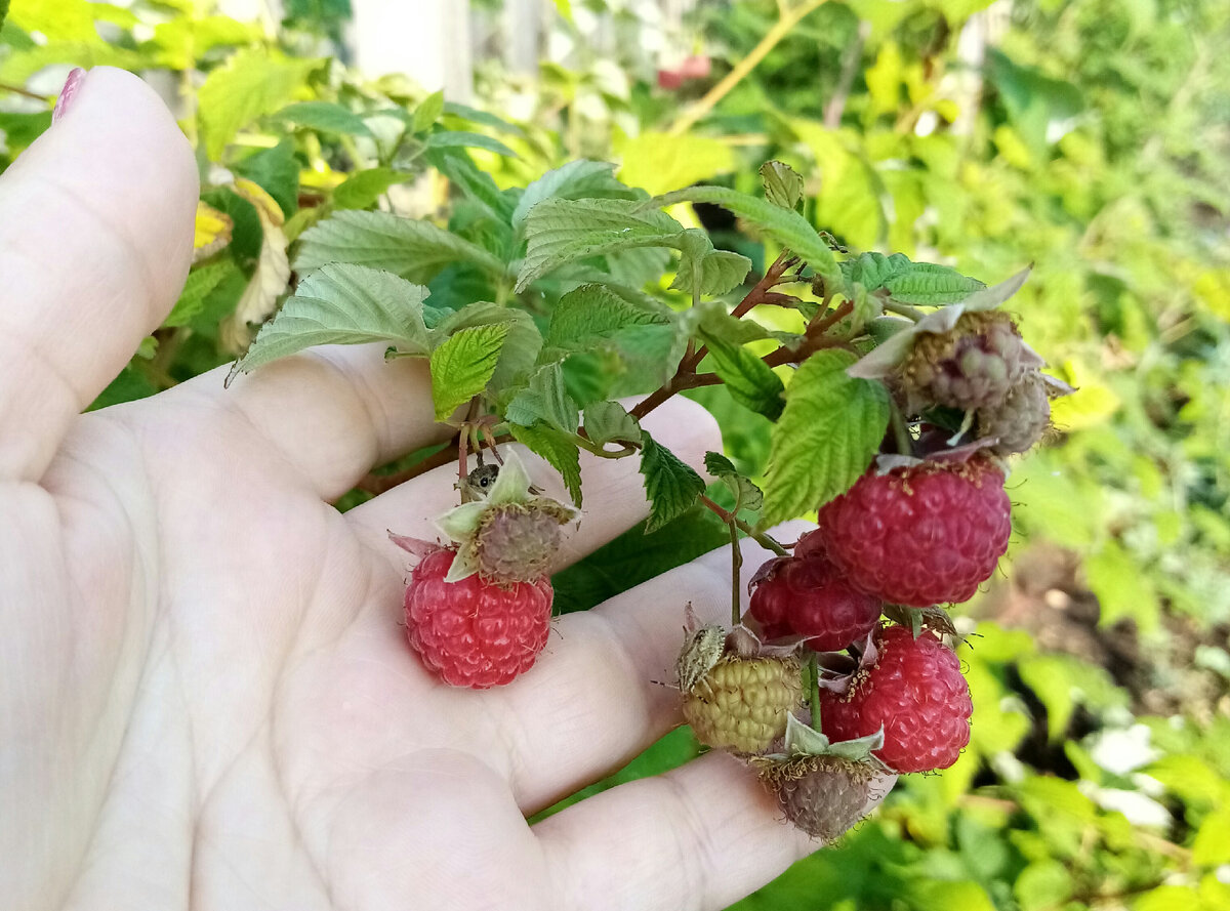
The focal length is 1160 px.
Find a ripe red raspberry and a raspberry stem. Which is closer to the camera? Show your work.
Ripe red raspberry: at (920, 530), depth ≈ 12.7 cm
Raspberry stem: at (734, 573), depth ≈ 15.7 cm
Comparison: 12.7 < 15.7
Closer: ripe red raspberry
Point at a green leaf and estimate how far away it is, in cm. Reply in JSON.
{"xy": [388, 246], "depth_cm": 17.7}
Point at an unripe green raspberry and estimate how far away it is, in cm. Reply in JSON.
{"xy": [744, 702], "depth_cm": 15.0}
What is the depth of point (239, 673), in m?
0.16
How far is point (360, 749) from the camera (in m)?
0.16
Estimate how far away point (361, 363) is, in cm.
18.2
